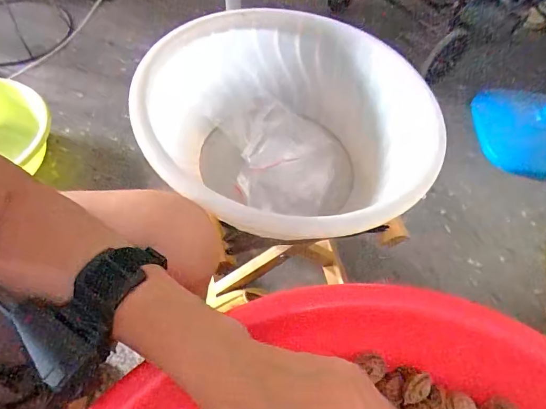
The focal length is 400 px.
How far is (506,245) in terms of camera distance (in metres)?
0.795

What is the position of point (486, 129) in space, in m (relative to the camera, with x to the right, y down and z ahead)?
(0.542, -0.191, 1.015)

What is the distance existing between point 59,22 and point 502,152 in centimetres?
117.8

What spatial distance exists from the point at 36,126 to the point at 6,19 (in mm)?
346

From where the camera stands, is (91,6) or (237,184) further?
(91,6)

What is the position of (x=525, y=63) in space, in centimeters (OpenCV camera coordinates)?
(77.4, -43.2, 123.0)

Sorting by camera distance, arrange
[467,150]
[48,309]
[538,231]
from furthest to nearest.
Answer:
[467,150], [538,231], [48,309]

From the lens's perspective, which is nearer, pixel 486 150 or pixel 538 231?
pixel 538 231

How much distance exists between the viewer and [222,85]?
2.063 ft

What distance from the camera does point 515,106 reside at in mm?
1001

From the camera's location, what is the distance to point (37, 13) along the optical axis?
993mm

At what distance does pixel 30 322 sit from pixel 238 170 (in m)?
0.315

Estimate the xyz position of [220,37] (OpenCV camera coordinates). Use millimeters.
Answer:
(-73, -233, 551)

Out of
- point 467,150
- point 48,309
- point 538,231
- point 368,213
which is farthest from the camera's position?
point 467,150

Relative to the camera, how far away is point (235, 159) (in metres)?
0.520

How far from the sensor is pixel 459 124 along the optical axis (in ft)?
3.345

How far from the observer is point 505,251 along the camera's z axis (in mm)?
798

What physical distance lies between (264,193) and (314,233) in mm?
125

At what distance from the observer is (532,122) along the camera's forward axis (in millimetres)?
997

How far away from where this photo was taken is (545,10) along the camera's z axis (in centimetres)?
117.9

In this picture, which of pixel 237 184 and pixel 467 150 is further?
pixel 467 150

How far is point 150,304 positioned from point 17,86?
0.890 metres
